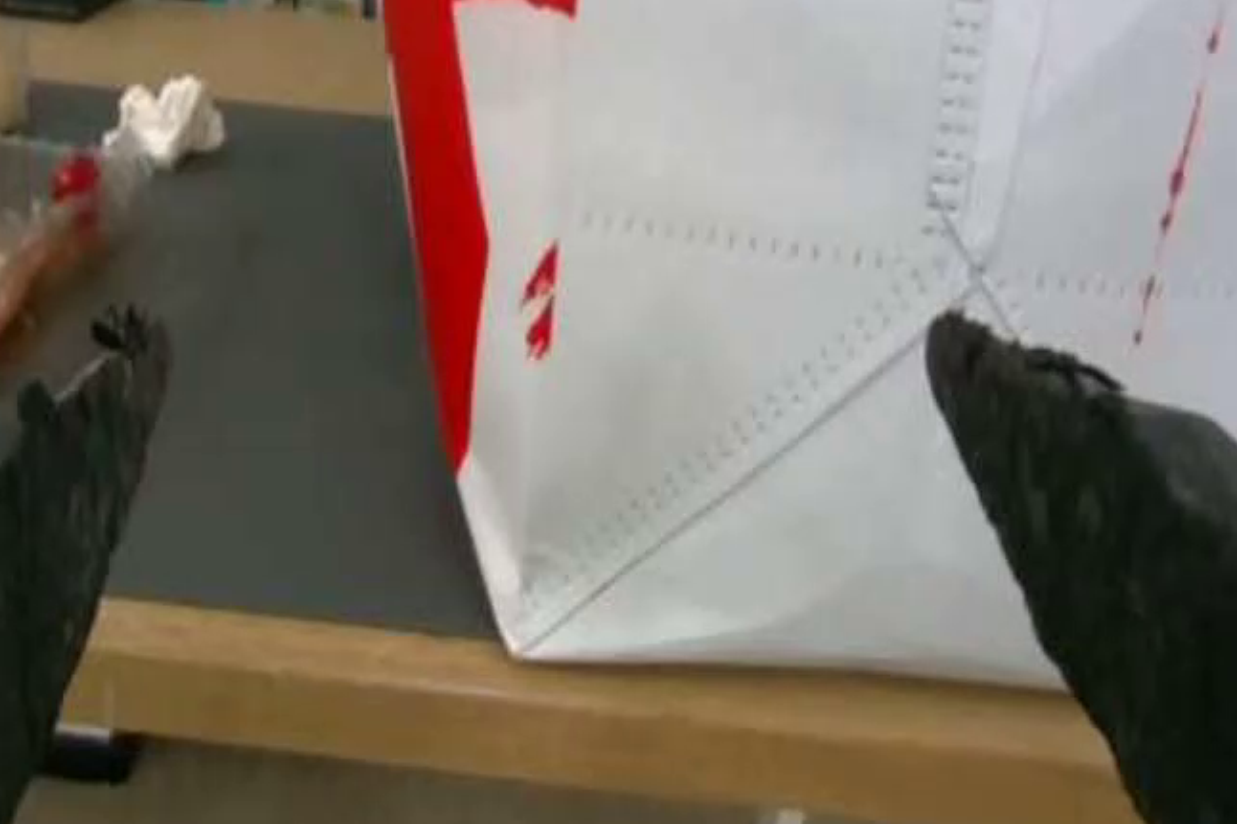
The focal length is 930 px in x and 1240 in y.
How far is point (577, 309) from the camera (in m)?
0.225
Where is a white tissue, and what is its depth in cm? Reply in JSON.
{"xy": [167, 121], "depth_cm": 49.3}
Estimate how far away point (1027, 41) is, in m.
0.201
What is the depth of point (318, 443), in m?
0.328
